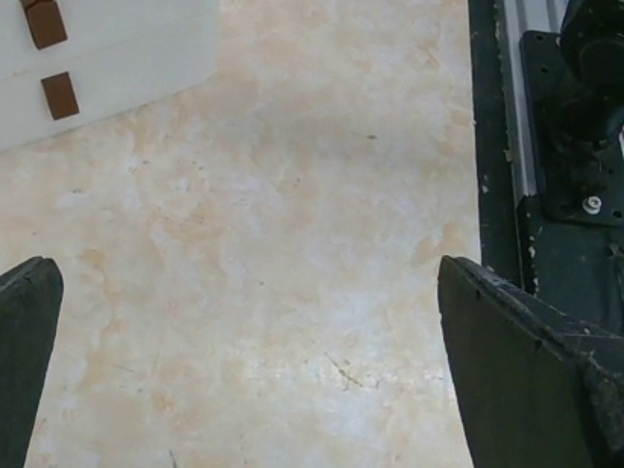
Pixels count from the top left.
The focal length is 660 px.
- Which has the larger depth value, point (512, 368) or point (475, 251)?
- Comparing point (512, 368) with point (475, 251), the object at greater depth is point (475, 251).
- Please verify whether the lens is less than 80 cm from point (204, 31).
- yes
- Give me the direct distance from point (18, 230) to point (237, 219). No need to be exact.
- Measured point to point, point (18, 230) and point (237, 219) are 16 cm apart.
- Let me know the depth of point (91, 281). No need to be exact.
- In this image, the depth of point (91, 281) is roughly 44 cm.
